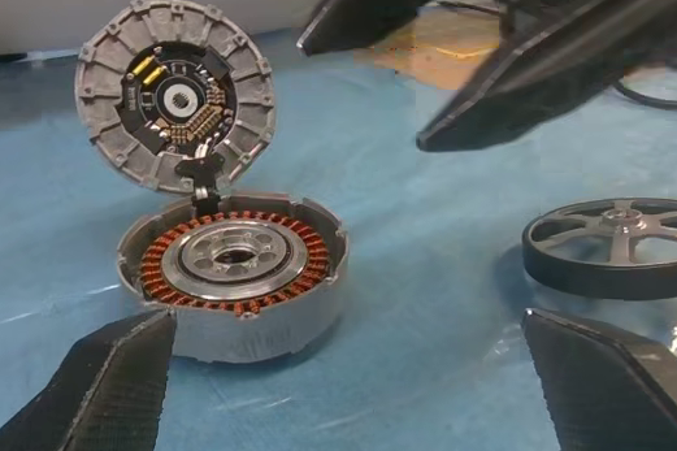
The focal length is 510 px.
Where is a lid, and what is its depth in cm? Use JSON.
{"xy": [174, 85], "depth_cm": 23.9}
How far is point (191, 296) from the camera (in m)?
0.19
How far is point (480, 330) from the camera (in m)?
0.21
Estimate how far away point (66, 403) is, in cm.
6.7
